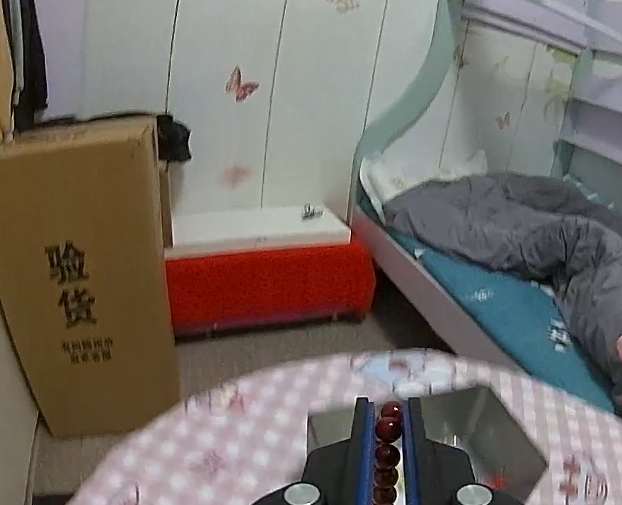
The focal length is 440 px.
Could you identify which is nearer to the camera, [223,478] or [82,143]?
[223,478]

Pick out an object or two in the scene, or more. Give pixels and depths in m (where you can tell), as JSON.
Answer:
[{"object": "dark red bead bracelet", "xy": [386, 475]}, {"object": "bunk bed", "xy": [485, 295], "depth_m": 1.138}, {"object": "tall cardboard box", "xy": [81, 269], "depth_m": 0.940}, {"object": "open metal box", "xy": [477, 433], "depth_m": 0.312}, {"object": "round table", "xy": [216, 503], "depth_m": 0.271}]

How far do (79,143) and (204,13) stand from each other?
2.774 feet

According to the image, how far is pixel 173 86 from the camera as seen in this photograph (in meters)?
1.48

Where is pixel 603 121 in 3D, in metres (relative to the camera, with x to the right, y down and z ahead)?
(1.399, -0.704, 1.748)

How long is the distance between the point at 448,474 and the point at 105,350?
1.14 meters

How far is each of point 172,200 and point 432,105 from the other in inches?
44.86

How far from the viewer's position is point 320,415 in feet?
0.90

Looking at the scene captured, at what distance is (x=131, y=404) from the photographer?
113.2cm

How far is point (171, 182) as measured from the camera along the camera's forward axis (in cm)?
162.0

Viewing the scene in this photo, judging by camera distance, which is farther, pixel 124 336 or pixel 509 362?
pixel 124 336

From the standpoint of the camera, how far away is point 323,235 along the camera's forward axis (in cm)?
155.9

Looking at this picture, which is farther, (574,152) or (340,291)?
(574,152)

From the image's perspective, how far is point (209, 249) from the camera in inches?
57.22

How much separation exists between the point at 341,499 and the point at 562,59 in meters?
2.38

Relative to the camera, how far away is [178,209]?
167.5cm

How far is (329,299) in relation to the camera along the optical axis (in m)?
1.63

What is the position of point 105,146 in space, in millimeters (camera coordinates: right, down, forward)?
(-440, -231, 840)
